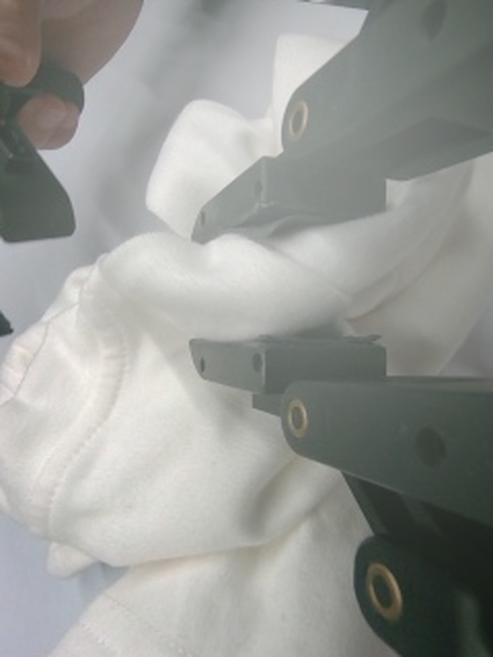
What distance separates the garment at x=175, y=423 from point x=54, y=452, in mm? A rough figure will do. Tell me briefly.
Looks like 36 mm.
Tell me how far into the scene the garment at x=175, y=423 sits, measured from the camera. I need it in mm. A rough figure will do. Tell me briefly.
Estimated at 115 mm.
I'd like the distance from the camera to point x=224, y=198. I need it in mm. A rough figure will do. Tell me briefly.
The camera is 95 mm from point x=224, y=198.
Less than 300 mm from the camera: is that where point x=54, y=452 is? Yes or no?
yes
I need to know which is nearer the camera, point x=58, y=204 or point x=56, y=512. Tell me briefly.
Point x=56, y=512 is nearer the lens.
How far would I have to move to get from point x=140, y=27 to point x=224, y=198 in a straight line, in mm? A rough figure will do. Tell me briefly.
Close to 338 mm.
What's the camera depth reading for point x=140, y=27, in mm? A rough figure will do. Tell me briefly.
I'd estimate 349 mm.
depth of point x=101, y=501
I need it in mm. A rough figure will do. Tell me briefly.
Approximately 116 mm.
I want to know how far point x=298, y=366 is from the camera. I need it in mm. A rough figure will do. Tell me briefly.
Depth: 81 mm.
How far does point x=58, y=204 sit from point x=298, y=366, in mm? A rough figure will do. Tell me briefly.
Close to 142 mm.
